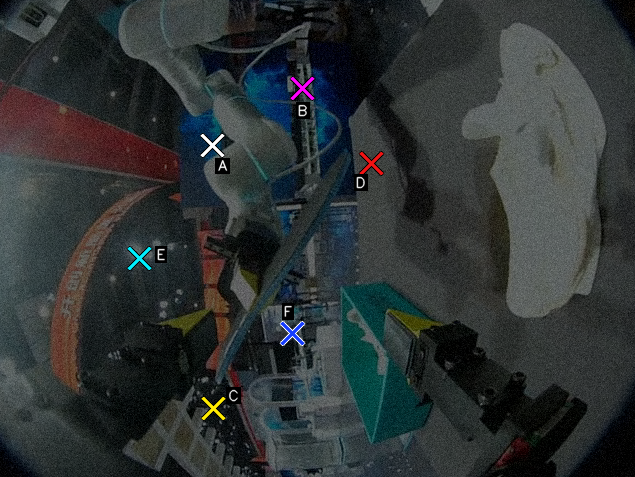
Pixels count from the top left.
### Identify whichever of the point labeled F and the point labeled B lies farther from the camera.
The point labeled F

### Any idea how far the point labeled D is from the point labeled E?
Approx. 5.20 metres

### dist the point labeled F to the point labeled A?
Approx. 5.49 metres

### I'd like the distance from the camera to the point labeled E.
Approx. 3.95 metres

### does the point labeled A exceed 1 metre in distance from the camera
Yes

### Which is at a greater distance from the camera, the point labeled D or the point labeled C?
The point labeled C

